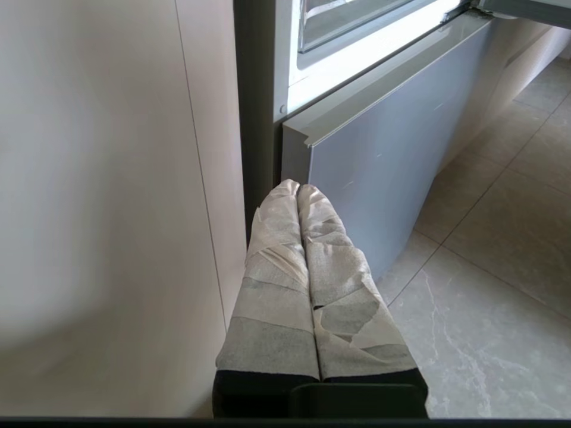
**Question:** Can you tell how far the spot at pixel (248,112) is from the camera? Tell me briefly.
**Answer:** 451 mm from the camera.

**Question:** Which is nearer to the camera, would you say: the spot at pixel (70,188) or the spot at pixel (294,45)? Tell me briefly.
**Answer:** It's the spot at pixel (70,188).

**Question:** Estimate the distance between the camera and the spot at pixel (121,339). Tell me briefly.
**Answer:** 436 mm from the camera.

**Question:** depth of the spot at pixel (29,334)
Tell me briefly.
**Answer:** It's about 323 mm away.

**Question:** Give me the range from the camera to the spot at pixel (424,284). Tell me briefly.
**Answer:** It's 1199 mm away.

